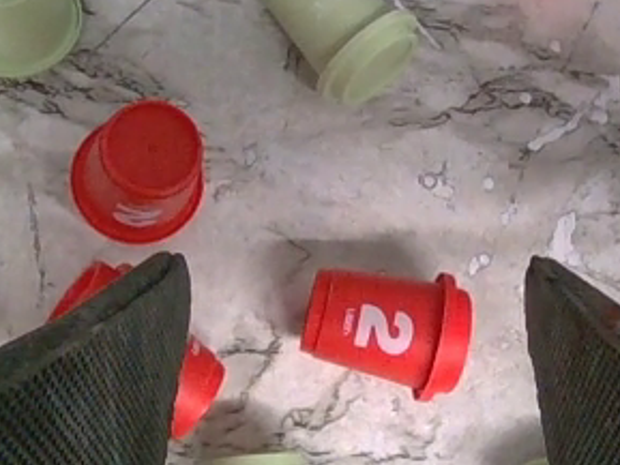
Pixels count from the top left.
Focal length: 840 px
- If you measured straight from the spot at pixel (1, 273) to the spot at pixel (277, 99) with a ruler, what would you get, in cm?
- 9.4 cm
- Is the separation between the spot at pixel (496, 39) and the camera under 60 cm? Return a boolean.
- true
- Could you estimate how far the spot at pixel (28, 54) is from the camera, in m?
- 0.232 m
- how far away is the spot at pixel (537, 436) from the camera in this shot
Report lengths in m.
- 0.263 m
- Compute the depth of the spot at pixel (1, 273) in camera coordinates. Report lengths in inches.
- 9.3 in
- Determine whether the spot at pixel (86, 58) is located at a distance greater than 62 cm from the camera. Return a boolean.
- false
